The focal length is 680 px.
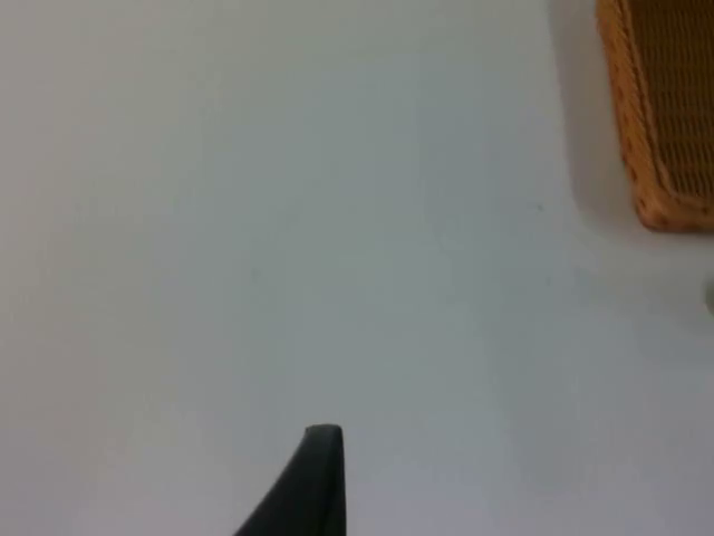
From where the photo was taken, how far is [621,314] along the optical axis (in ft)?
1.537

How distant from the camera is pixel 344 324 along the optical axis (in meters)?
0.450

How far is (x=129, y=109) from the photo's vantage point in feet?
1.690

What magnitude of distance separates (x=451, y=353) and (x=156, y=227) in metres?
0.218

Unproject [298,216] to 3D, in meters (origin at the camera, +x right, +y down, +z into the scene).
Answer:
(-0.045, -0.045, 0.484)

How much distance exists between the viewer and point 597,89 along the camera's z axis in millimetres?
557

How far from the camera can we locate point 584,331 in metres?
0.461

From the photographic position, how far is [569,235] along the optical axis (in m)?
0.494

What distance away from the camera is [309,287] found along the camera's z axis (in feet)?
1.508

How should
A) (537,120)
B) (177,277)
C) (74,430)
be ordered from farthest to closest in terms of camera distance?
(537,120) → (177,277) → (74,430)

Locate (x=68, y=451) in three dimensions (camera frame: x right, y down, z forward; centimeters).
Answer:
(-17.0, 9.9, 40.0)

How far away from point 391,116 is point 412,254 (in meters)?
0.121

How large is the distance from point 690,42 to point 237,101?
0.375m

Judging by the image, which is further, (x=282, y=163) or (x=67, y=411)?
(x=282, y=163)

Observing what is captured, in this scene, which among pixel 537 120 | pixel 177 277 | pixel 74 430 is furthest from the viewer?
pixel 537 120

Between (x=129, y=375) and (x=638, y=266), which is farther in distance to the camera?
(x=638, y=266)

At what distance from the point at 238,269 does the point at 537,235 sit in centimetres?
21.3

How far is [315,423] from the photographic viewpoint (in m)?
0.419

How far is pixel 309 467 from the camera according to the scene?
95 mm

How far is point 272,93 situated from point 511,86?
191 mm

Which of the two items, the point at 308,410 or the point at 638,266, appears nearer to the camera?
the point at 308,410

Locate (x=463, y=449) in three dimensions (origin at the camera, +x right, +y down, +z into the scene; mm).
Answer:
(62, 103, 420)

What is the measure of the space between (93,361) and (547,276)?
0.304 m
